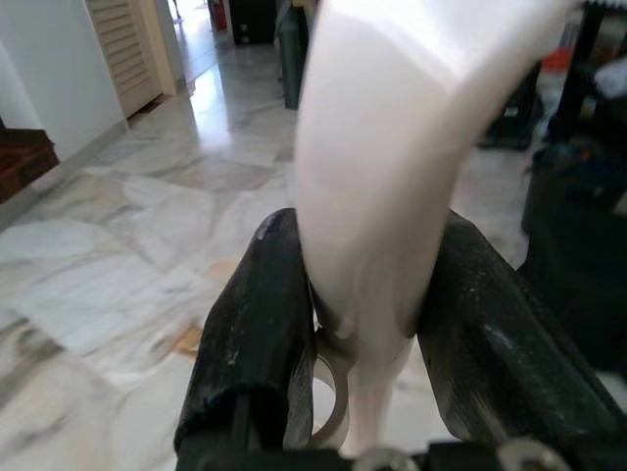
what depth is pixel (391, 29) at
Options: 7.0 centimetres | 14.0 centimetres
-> 7.0 centimetres
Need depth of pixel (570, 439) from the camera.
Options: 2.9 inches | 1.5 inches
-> 2.9 inches
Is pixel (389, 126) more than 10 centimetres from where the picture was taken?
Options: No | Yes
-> No
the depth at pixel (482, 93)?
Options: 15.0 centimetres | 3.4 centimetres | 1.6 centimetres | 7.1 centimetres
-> 7.1 centimetres
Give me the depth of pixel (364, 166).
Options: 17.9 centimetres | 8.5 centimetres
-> 8.5 centimetres
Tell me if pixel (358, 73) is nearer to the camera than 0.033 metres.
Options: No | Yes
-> No
